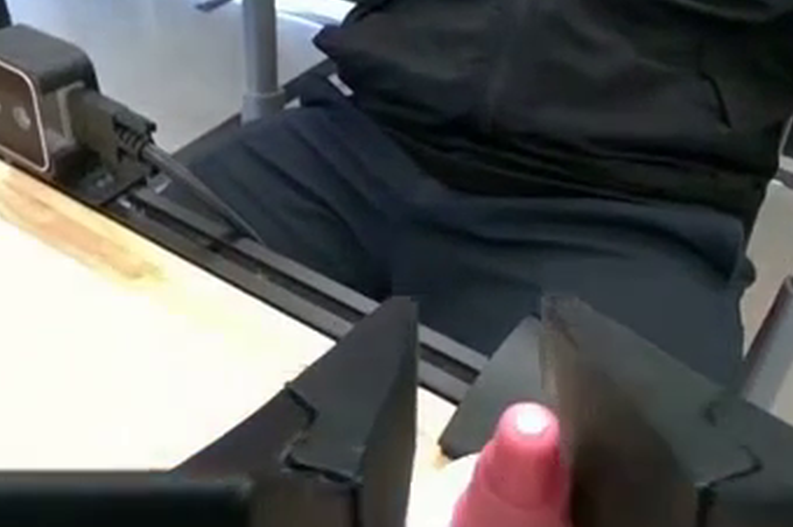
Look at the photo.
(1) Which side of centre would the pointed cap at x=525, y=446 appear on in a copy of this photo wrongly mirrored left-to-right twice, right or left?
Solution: right
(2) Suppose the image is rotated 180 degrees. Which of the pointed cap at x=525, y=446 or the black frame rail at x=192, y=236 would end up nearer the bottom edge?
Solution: the black frame rail
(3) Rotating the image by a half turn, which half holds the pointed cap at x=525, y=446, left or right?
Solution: left
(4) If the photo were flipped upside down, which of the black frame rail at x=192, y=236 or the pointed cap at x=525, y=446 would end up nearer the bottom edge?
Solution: the black frame rail
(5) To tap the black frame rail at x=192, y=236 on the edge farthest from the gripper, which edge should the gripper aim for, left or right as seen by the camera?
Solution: left
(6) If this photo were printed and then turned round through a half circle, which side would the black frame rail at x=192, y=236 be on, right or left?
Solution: right
